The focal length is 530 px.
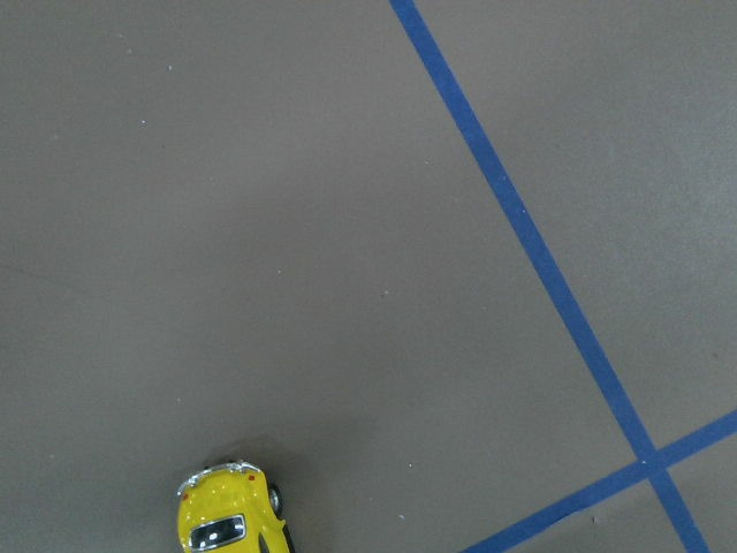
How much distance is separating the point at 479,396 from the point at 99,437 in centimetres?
17.9

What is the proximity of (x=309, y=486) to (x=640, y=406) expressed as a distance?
165mm

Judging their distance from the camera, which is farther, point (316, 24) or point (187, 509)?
point (316, 24)

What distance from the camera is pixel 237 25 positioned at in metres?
0.251

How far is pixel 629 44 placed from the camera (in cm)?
25.1

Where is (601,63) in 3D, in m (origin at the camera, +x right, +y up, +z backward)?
(0.110, 0.100, -0.251)

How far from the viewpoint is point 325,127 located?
248mm

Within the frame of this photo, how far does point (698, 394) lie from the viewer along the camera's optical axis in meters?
0.257

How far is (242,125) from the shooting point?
24.7 centimetres

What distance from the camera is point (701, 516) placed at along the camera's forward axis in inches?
10.19

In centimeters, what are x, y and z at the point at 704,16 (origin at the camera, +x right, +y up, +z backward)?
(15.9, 12.2, -25.1)

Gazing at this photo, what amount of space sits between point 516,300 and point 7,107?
0.255 metres

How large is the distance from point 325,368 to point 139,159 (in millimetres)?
129

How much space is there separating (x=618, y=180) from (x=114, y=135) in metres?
0.238

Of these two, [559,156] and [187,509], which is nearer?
[187,509]

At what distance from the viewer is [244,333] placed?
0.247m

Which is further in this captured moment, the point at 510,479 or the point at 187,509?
the point at 510,479

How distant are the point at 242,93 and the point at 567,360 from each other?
0.652 ft

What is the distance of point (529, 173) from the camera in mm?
252

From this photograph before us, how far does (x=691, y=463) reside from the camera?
0.258 metres

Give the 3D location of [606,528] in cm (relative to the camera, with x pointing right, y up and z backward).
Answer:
(11.6, -12.4, -25.9)
